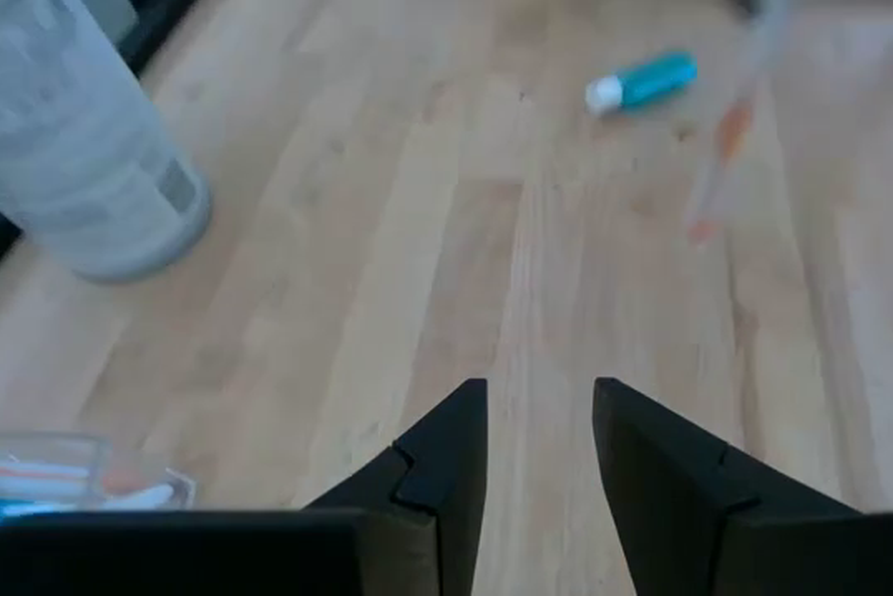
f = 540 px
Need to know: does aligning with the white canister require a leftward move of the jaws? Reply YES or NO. YES
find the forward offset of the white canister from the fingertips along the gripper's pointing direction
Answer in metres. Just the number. 0.184
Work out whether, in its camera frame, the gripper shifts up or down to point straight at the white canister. up
